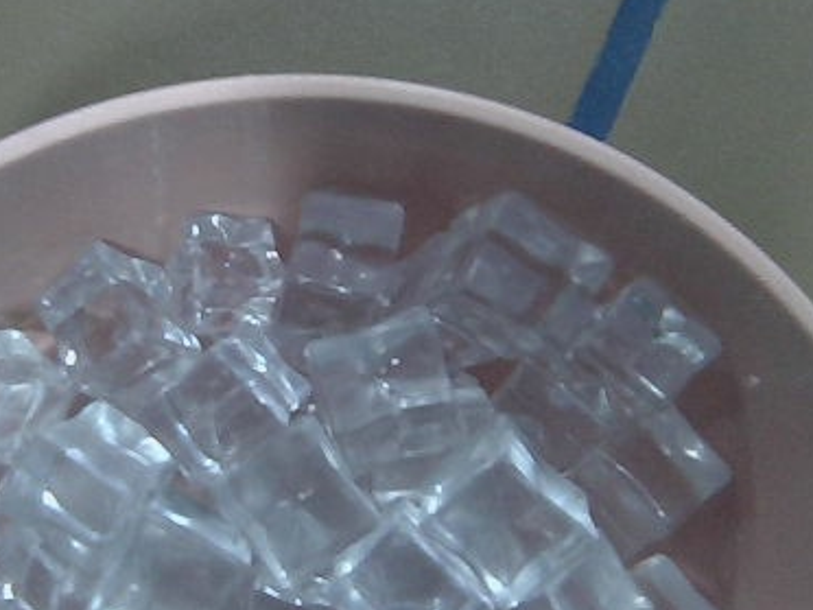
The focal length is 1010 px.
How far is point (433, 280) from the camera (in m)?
0.188
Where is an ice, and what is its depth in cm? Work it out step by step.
Pixel: (226, 265)
Endpoints: (224, 213), (224, 335)
Size in the image = 335 - 213 = 122 px
Actual size ≈ 2.4 cm
Distance = focal length * actual size / size in the image = 1010 * 2.4 / 122 = 19.9 cm
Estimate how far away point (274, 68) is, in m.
0.241
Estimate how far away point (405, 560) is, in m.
0.184
